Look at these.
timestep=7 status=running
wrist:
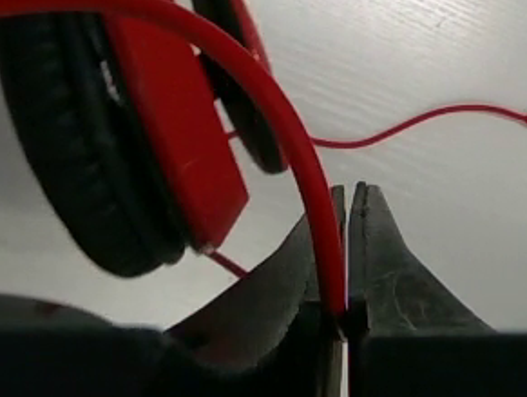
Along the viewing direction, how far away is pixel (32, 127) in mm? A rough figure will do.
158mm
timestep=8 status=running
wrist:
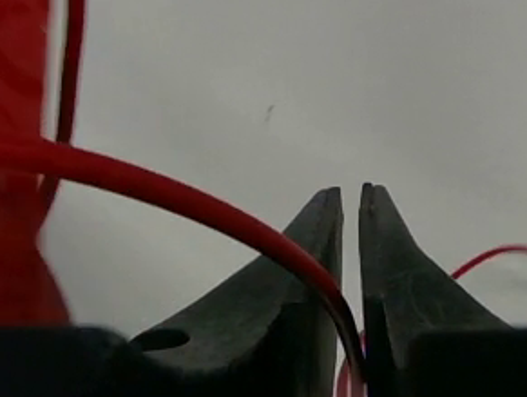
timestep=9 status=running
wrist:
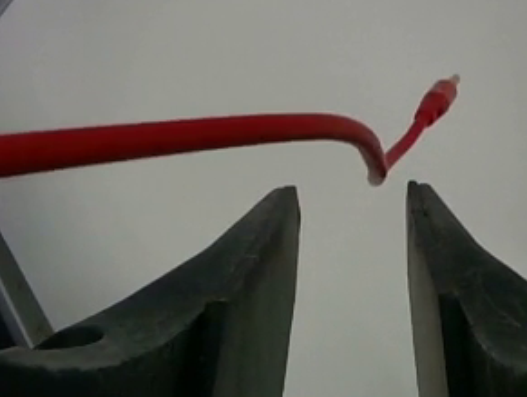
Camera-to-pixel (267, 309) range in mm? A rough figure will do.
111mm
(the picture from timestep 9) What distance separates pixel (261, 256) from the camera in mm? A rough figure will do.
107mm
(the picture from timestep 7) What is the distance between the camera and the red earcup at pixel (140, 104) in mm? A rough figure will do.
158mm
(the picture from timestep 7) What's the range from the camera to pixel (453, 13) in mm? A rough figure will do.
334mm
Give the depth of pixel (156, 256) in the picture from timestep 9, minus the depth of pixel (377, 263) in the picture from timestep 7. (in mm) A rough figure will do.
305mm
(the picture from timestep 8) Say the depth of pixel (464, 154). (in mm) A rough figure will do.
374mm
